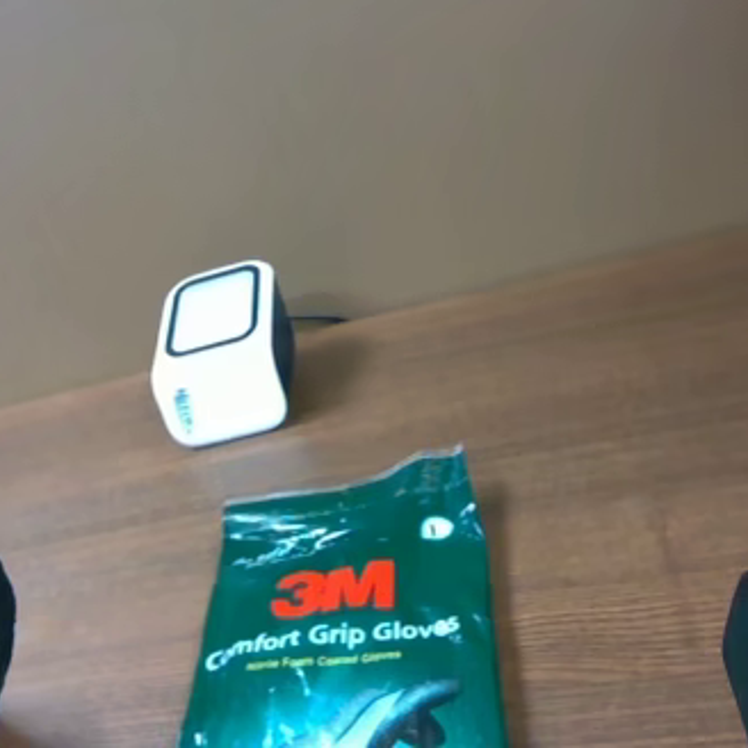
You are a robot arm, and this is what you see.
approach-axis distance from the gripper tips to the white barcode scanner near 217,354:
38.5 centimeters
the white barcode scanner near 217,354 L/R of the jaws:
Left
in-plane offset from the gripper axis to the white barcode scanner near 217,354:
10.7 centimeters to the left / 15.2 centimeters down
